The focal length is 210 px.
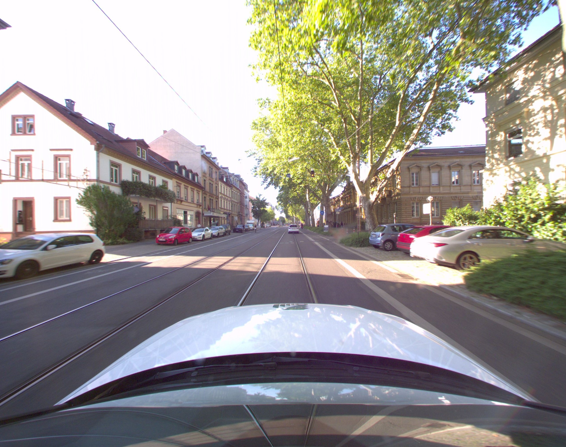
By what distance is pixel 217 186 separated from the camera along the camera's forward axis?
49312 millimetres

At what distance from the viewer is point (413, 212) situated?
97.5ft

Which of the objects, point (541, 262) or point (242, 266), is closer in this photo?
point (541, 262)

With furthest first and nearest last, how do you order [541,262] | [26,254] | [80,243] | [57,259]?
[80,243] > [57,259] > [26,254] > [541,262]

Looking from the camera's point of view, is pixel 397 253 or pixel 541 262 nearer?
pixel 541 262

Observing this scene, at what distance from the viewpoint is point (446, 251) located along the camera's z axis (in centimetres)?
660

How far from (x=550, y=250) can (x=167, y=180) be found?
106ft

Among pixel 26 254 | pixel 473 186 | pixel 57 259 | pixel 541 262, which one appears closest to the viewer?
pixel 541 262

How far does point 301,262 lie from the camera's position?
8.21 m

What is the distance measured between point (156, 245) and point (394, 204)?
30.9 metres

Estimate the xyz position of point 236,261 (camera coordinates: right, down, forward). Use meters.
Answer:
(-1.88, 1.53, 8.80)

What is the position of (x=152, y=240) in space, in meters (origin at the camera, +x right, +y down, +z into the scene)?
(-13.05, 1.72, 21.65)

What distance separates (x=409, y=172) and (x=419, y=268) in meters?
27.2

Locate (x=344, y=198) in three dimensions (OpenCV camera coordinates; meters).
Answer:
(17.27, -6.86, 59.68)

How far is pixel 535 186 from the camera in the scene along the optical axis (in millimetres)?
11199

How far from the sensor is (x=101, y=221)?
17.1 meters

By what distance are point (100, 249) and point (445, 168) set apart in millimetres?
37320

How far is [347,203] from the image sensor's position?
185 feet

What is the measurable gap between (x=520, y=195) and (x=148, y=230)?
31.2m

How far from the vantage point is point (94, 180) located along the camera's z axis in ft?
57.7

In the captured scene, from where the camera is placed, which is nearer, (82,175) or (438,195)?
(82,175)

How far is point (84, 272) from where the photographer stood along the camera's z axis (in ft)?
26.9

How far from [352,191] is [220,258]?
156ft
